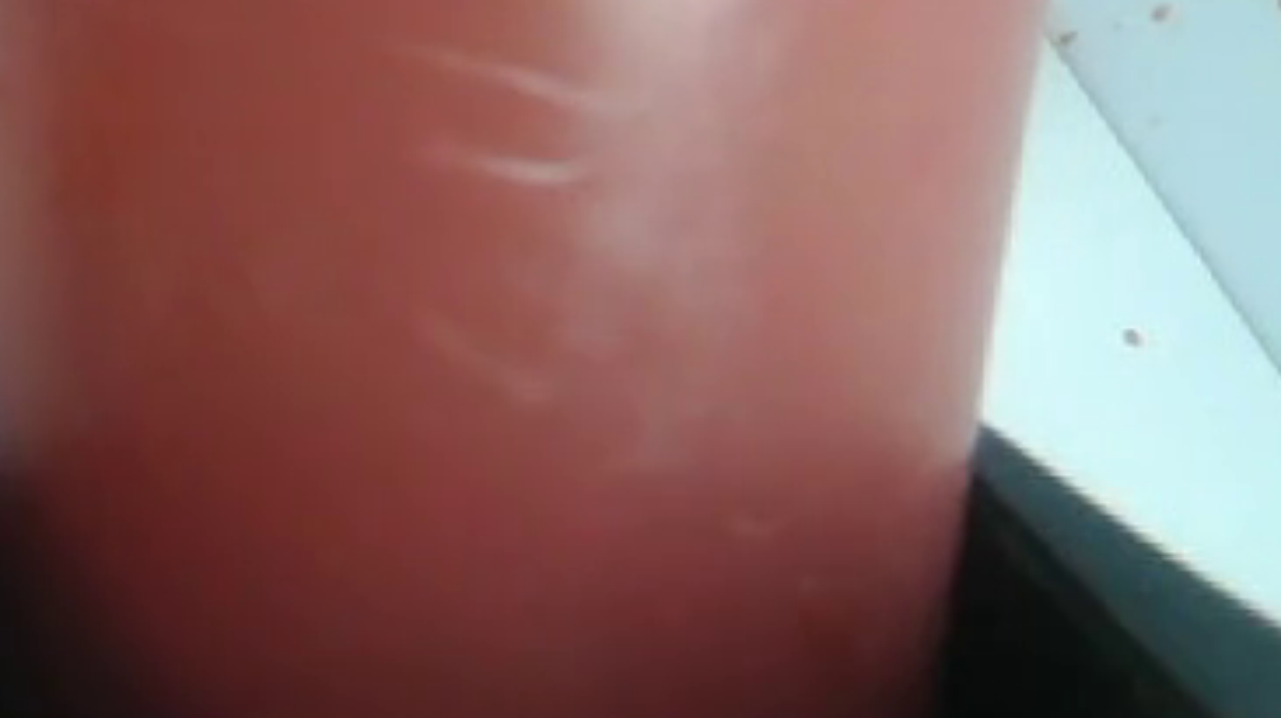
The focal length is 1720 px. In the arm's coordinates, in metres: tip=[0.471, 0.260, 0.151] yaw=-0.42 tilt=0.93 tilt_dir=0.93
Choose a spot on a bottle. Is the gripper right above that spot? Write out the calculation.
Bottle: at (477, 246)
Going straight down, the gripper lands at: (427, 617)
Gap right in the image ~ -0.014 m (as if seen from straight overhead; perspective puts the point's pixel right of the landing spot)
Gap up in the image ~ 0.002 m
Image right, in the arm's axes = (cos(yaw), sin(yaw)) = (cos(-0.42), sin(-0.42)) = (0.913, -0.408)
Image up, in the arm's axes = (-sin(yaw), cos(yaw)) = (0.408, 0.913)
Move = gap right * image right + gap up * image up = -0.014 * (0.913, -0.408) + 0.002 * (0.408, 0.913) = (-0.012, 0.008) m
Goal = tip + move = (0.471, 0.260) + (-0.012, 0.008) = (0.459, 0.268) m
Distance to move = sqrt((-0.012)**2 + 0.008**2) = 0.014 m
Lined up (within 0.02 m)? 0.014 < 0.02, so yes
